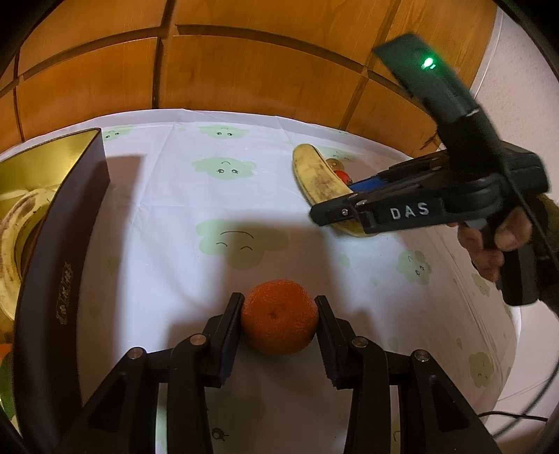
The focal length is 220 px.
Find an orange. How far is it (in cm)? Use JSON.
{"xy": [278, 313], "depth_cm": 9.3}
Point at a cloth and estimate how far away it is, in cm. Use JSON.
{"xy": [191, 177], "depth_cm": 18.8}
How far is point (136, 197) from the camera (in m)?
0.152
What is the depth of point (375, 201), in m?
0.116
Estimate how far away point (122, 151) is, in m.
0.187
